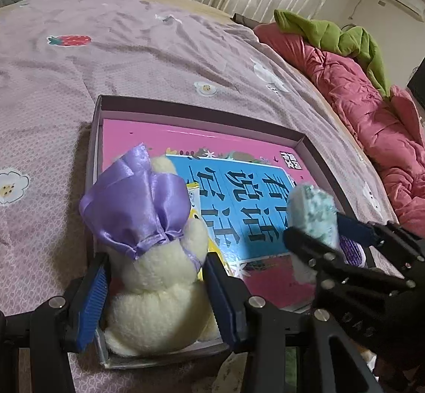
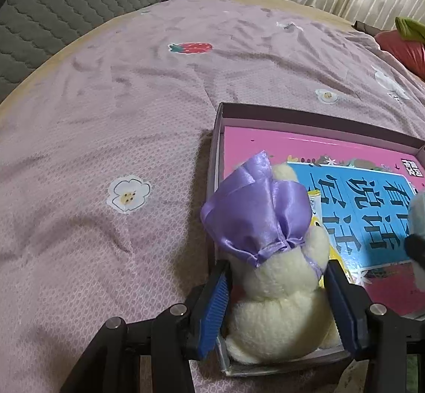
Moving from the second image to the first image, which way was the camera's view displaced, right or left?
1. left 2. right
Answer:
2.
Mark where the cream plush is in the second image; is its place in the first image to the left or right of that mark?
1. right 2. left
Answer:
2.
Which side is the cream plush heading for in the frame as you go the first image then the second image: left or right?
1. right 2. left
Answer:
1.
